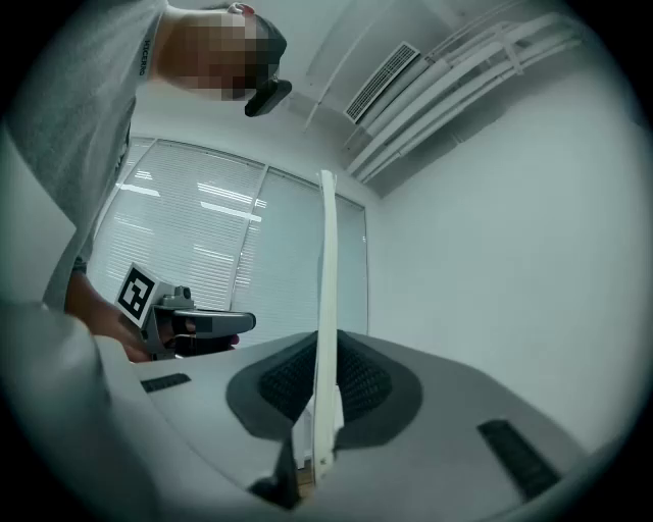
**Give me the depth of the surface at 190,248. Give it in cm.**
75.2 cm.

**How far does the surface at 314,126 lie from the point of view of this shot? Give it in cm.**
156.5 cm.

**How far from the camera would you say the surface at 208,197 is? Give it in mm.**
865 mm.

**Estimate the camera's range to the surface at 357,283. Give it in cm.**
131.8 cm.

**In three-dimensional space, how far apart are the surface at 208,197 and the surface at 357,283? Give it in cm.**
133.5 cm.

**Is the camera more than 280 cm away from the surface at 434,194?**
No.

